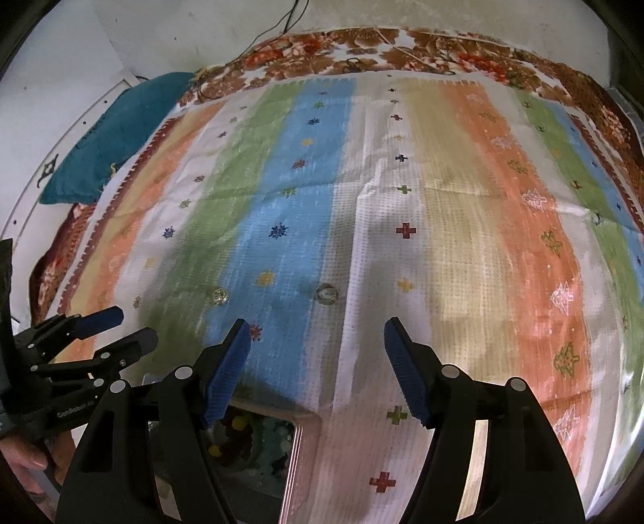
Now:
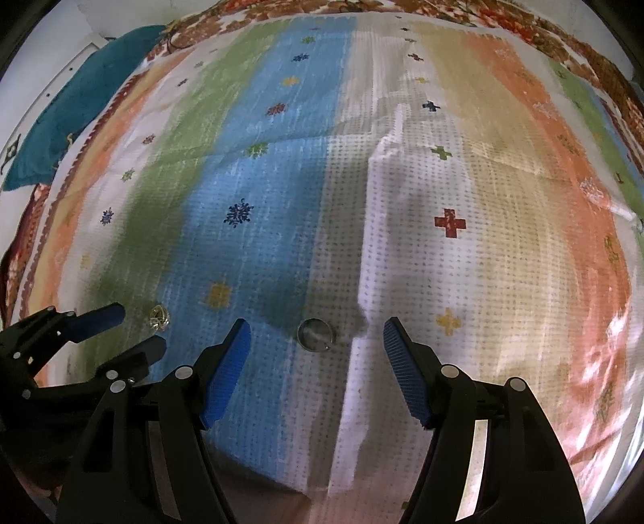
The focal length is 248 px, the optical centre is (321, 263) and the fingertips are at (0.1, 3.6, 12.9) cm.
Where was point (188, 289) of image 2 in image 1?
[243, 277]
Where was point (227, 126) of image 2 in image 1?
[265, 174]
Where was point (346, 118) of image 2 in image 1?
[345, 171]
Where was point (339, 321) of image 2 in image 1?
[340, 287]
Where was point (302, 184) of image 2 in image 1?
[318, 214]
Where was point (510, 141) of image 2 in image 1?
[458, 174]
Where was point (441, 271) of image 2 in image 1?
[400, 257]
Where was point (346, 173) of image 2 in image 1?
[344, 206]
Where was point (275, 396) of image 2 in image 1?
[300, 334]
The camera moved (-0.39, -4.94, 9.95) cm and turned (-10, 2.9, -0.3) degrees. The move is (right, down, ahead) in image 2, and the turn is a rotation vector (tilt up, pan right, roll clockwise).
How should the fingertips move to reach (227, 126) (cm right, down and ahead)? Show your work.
Same point in image 1: (265, 174)
Lens distortion: too large to triangulate
Estimated depth ≈ 20.3 cm
Right of the camera ≈ -9.2 cm
Down from the camera ≈ -13.4 cm
From the fingertips = (right, down, depth) − fingertips = (-9.2, -13.4, 20.3) − (0.1, 3.6, 12.9) = (-9.3, -17.0, 7.4) cm
Between the fingers? no
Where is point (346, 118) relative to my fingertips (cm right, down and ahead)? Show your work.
Same point in image 1: (345, 171)
Lens distortion: too large to triangulate
Estimated depth ≈ 17.6 cm
Right of the camera ≈ 2.0 cm
Down from the camera ≈ -11.7 cm
From the fingertips = (right, down, depth) − fingertips = (2.0, -11.7, 17.6) − (0.1, 3.6, 12.9) = (1.9, -15.3, 4.7) cm
Between the fingers? no
